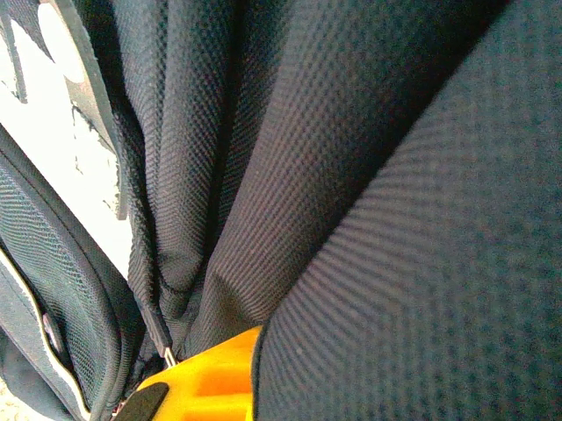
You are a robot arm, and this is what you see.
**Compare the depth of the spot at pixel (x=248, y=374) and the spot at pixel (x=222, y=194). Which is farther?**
the spot at pixel (x=222, y=194)

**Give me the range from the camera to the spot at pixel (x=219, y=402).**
5.9 centimeters

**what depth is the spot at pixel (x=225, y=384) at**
7.1 centimeters

